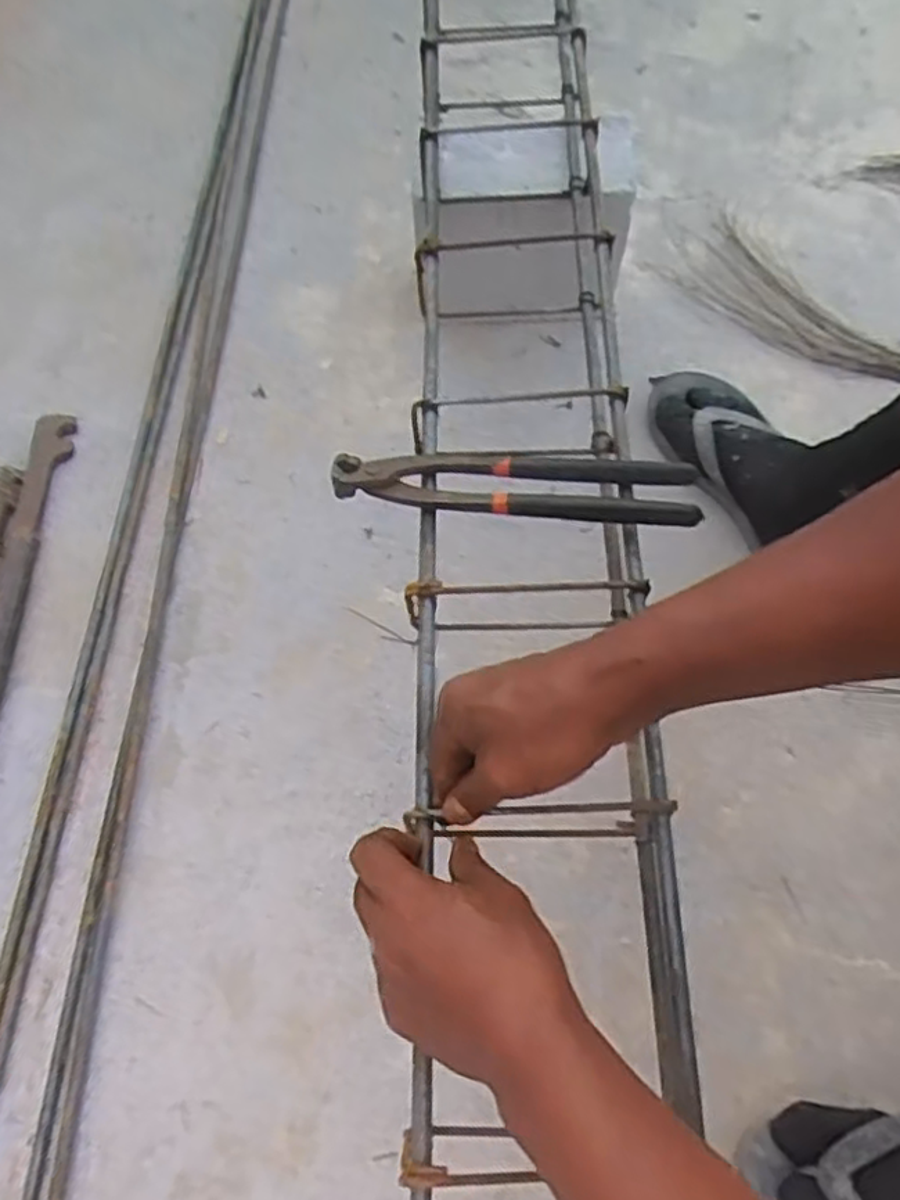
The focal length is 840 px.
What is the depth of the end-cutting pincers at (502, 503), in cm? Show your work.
Edge pixels: (332, 484), (700, 508)
True size ≈ 22.6 cm
Size in the image = √((700 - 332)² + (508 - 484)²) = 369 px
Distance = focal length × true size / size in the image = 840 × 22.6 / 369 = 51.4 cm
